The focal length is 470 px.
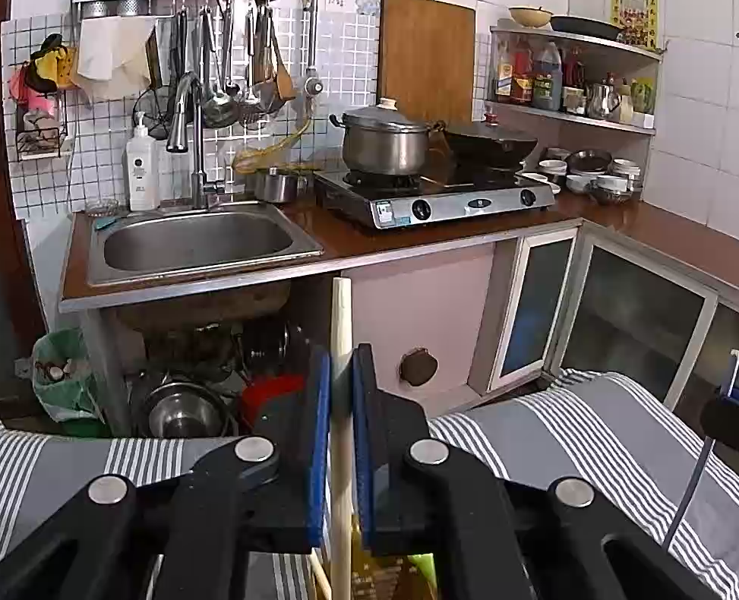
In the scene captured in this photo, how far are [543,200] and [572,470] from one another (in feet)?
3.59

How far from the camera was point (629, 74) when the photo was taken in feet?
5.24

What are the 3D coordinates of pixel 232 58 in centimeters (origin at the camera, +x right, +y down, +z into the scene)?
(-38.6, -68.3, 116.8)

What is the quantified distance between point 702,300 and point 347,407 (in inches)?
55.63

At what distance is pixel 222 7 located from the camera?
1.09 meters

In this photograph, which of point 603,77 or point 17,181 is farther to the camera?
point 603,77

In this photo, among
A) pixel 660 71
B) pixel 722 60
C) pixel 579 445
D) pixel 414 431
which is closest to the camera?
pixel 414 431

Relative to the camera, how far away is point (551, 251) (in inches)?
56.83

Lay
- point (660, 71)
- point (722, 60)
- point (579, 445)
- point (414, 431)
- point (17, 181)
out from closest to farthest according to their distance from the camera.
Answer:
point (414, 431), point (579, 445), point (17, 181), point (722, 60), point (660, 71)

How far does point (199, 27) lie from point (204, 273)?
0.72m

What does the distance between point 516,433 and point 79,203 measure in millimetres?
1289

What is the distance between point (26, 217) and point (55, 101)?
0.37 m

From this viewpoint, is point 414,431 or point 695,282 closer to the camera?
point 414,431

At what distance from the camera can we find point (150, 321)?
0.96 metres

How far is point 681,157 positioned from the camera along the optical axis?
1.55 meters

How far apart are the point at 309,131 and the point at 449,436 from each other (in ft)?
3.79

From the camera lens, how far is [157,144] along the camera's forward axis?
1.18 meters

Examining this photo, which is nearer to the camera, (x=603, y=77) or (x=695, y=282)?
(x=695, y=282)

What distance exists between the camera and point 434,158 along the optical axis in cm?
157.6

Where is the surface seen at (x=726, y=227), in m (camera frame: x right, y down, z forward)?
(1.433, -0.236, 1.459)

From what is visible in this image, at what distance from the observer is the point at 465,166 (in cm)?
145.8

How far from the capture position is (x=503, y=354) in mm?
1539

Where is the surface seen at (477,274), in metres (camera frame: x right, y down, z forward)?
(0.325, -0.073, 1.389)
